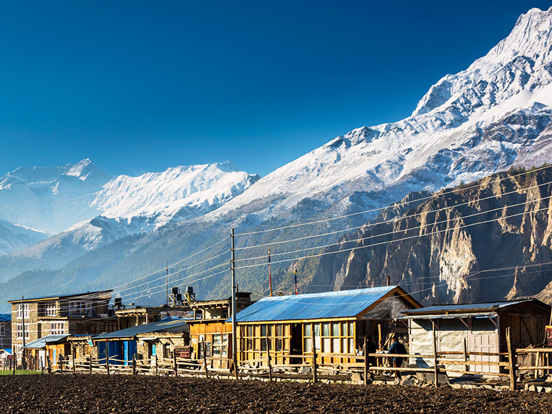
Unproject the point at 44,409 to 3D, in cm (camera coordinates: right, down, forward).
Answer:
(-1084, 948, 3080)

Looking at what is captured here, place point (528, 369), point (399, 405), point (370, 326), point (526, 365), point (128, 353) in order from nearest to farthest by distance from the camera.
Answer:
1. point (399, 405)
2. point (528, 369)
3. point (526, 365)
4. point (370, 326)
5. point (128, 353)

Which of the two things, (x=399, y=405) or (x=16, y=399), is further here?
(x=16, y=399)

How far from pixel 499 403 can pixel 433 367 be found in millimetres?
10360

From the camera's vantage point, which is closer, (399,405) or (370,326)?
(399,405)

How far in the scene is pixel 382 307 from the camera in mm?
47515

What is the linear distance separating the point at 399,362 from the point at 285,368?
402 inches

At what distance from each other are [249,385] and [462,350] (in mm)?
13174

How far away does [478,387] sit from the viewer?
31143 mm

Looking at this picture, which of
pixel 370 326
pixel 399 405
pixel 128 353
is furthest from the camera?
pixel 128 353

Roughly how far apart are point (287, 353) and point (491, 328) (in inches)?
664

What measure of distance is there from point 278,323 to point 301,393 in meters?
18.7

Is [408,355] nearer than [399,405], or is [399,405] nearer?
[399,405]

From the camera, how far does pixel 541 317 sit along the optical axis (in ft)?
141

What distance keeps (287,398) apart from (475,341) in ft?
47.5

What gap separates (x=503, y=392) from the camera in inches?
1126

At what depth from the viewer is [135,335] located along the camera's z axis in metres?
66.7

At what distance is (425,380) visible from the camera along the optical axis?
33483 mm

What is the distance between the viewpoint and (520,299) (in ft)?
137

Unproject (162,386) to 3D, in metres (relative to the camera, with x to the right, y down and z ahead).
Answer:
(-6.96, 11.00, 40.38)

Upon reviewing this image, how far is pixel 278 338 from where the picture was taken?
5103 centimetres

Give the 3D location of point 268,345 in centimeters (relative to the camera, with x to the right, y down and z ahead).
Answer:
(-60, 1070, 5066)

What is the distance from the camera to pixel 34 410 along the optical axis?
30426 millimetres
